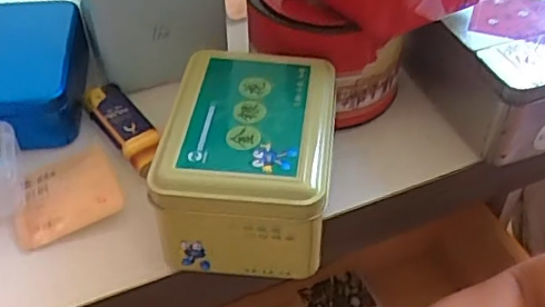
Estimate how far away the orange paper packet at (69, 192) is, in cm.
34.6
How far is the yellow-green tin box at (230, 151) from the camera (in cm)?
33.2
